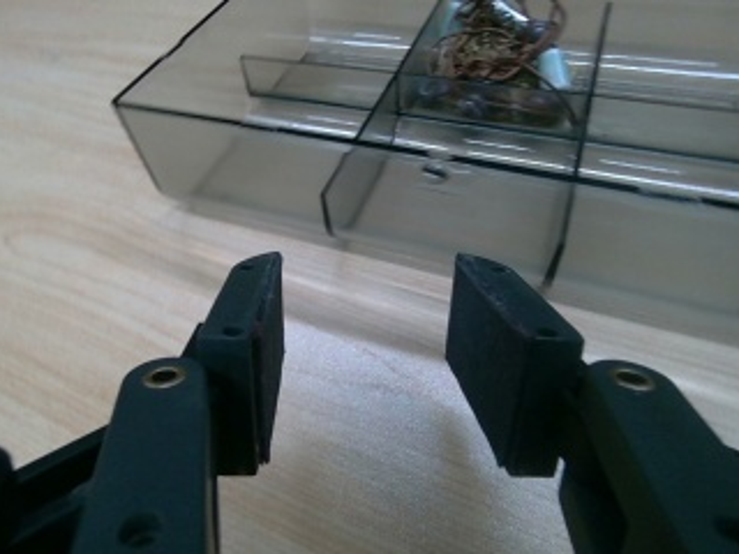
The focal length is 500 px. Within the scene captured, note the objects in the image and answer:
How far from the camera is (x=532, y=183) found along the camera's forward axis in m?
0.103

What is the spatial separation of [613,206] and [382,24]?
0.546 feet

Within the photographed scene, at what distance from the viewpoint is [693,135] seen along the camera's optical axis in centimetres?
17.4

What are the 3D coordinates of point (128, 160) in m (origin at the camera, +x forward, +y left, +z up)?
(0.190, 0.095, 0.046)

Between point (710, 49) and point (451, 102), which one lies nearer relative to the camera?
point (451, 102)

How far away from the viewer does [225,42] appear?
0.567ft

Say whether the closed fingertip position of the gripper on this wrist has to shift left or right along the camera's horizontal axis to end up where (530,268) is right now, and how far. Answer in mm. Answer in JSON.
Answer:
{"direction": "right", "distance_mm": 41}

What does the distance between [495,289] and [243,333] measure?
42 millimetres

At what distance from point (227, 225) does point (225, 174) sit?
0.086 ft

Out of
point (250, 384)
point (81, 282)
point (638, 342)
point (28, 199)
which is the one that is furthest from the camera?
point (28, 199)

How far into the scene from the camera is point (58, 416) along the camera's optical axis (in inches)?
4.89

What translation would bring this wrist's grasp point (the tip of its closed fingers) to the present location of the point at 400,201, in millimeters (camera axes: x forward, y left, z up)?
(12, -8, 25)

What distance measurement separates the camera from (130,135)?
5.43 inches

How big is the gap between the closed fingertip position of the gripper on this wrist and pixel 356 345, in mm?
23

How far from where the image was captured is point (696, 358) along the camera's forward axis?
0.411 feet

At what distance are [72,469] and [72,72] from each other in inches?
9.66

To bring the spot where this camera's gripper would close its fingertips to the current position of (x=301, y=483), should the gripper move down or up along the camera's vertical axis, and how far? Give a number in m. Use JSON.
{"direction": "down", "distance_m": 0.040}

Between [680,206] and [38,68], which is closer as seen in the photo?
[680,206]

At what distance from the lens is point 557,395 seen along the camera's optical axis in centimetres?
7.4

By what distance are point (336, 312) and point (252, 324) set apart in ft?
0.223

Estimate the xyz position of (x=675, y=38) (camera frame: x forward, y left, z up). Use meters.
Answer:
(0.213, -0.123, 0.097)

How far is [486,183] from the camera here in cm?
10.8

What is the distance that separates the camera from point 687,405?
0.216ft

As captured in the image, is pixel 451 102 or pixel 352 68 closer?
pixel 451 102

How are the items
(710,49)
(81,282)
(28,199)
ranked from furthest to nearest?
(710,49), (28,199), (81,282)

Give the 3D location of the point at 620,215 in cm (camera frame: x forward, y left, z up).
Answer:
(10.3, -4.9, 1.2)

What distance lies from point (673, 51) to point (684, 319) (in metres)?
0.129
